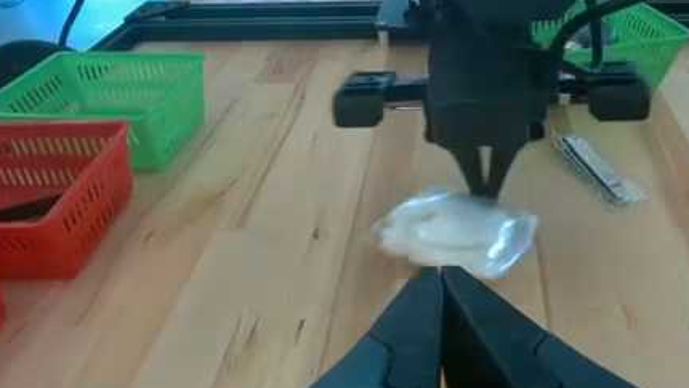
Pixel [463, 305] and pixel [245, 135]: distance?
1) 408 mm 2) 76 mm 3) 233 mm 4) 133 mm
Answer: 1) 408 mm
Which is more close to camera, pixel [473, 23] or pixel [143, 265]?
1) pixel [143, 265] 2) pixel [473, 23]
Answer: 2) pixel [473, 23]
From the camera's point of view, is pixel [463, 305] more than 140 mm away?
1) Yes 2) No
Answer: 2) No
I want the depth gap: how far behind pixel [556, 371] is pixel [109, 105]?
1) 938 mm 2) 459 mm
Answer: 2) 459 mm
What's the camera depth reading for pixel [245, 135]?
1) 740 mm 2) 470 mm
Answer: 2) 470 mm
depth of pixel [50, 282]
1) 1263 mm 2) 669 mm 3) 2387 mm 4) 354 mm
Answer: 4) 354 mm
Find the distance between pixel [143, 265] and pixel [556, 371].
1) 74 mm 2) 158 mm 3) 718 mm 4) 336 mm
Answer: 4) 336 mm
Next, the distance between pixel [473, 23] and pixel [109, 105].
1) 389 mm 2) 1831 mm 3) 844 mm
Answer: 1) 389 mm
